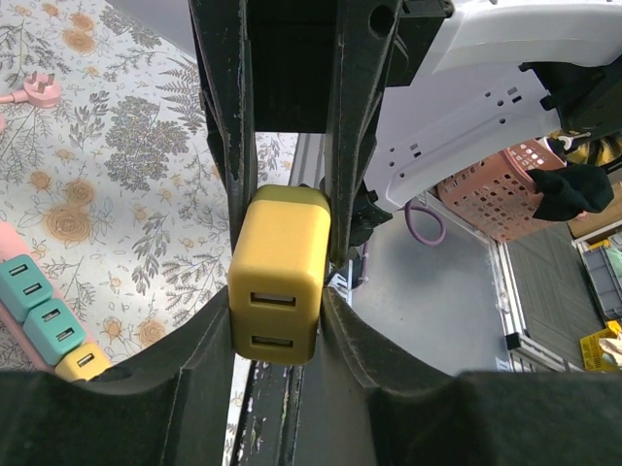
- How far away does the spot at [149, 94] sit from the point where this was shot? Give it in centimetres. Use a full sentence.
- The spot at [149, 94] lies at roughly 56.7 cm from the camera.
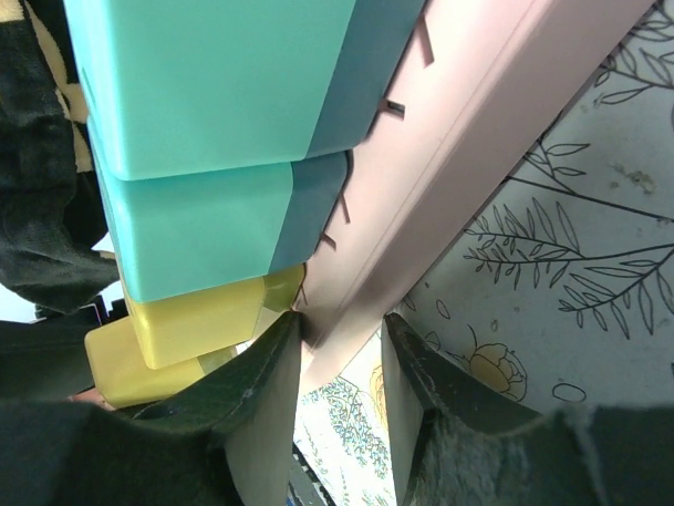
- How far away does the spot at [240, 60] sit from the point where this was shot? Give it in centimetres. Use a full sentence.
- The spot at [240, 60] lies at roughly 6.5 cm from the camera.
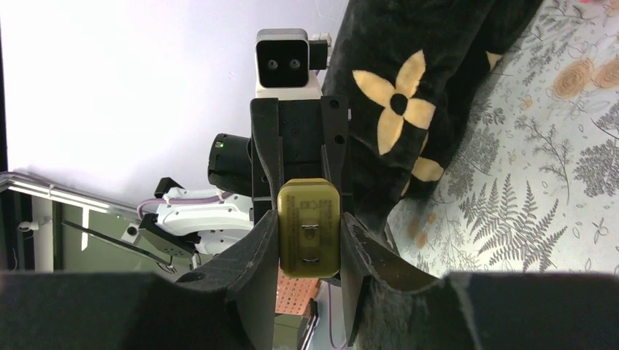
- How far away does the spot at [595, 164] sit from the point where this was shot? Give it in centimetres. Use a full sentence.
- The spot at [595, 164] lies at roughly 26.7 cm from the camera.
